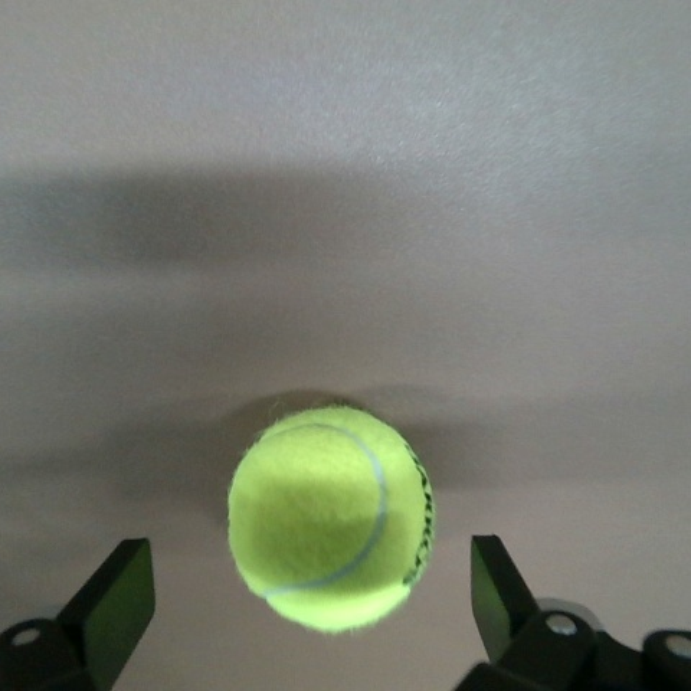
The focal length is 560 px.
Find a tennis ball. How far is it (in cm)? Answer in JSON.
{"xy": [331, 507], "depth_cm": 15.2}
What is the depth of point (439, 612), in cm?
23.1
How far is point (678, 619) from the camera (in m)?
0.24
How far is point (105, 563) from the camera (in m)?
0.13
